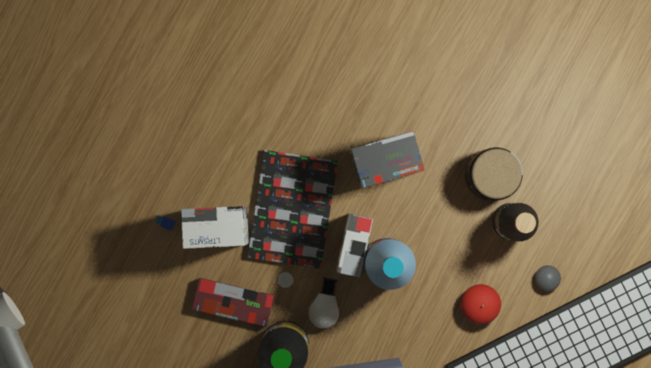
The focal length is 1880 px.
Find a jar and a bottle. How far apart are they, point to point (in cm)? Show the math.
Jar: pixel (494, 174), depth ~ 290.9 cm
Bottle: pixel (284, 346), depth ~ 278.9 cm
Gap in the image plane ~ 41.1 cm
Depth gap = 290.9 - 278.9 = 12.0 cm
Total distance = sqrt(gap in the image plane**2 + depth gap**2) = sqrt(41.1**2 + 12.0**2) = 42.8 cm
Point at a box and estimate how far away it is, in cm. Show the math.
Location: (387, 159)
Opposite edges: (355, 169), (418, 150)
Apparent size = sqrt((418 - 355)**2 + (169 - 150)**2) = 66 px
Actual size ~ 10.1 cm
Distance = focal length * actual size / apparent size = 1880 * 10.1 / 66 = 287.7 cm
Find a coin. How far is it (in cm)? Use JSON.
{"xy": [285, 280], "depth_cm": 302.8}
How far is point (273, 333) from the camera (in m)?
2.835
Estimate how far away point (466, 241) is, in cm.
303.1
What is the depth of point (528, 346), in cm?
301.2
